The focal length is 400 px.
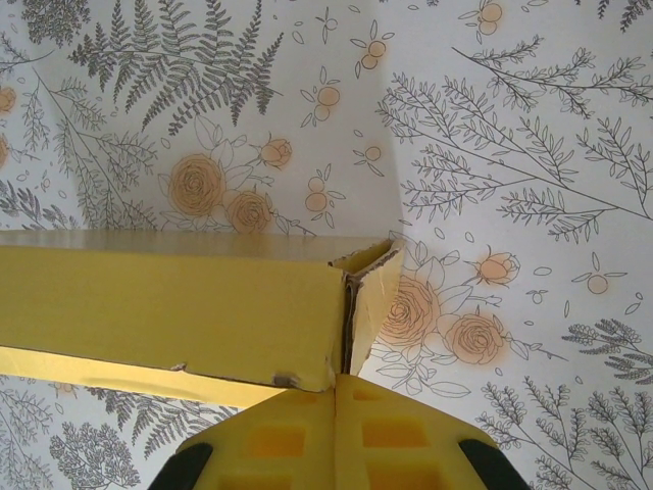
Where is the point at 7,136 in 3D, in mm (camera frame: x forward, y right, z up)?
(291, -238, 80)

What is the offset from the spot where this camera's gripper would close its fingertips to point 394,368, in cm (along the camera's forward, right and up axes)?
(12.8, 3.5, -3.3)

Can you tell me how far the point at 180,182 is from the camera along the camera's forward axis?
0.836 feet

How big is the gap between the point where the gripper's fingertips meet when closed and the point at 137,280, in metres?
0.056

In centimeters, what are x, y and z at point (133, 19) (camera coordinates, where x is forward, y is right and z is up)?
(26.3, -13.1, 15.0)

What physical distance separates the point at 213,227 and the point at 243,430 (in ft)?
0.639

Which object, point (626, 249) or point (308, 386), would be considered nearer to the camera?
point (308, 386)

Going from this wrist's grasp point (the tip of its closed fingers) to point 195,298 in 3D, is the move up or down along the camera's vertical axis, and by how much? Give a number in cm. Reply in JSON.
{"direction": "up", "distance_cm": 2.3}

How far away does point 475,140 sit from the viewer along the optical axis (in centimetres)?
21.0

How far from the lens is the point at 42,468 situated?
28.5 centimetres

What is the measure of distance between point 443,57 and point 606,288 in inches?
5.72

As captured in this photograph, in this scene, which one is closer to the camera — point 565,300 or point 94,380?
point 94,380

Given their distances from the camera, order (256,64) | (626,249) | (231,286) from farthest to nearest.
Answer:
1. (256,64)
2. (626,249)
3. (231,286)

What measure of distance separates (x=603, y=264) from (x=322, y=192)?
0.150 metres

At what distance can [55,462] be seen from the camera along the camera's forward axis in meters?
0.282

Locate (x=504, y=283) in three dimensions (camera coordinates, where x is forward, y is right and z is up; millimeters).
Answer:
(207, 91, -20)

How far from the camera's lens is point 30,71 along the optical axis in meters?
0.286

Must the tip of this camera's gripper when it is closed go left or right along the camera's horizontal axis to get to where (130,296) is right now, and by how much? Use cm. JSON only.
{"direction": "left", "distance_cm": 5.0}

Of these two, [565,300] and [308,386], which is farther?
[565,300]

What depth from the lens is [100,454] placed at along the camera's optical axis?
27.2 cm

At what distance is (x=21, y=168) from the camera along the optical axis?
288 mm

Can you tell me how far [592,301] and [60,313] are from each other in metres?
0.221

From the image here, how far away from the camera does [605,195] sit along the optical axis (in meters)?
0.195

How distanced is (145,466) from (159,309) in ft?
0.758

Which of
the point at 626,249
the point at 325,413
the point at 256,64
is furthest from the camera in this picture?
the point at 256,64

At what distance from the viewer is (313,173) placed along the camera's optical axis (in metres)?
0.233

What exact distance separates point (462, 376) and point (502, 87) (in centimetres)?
15.4
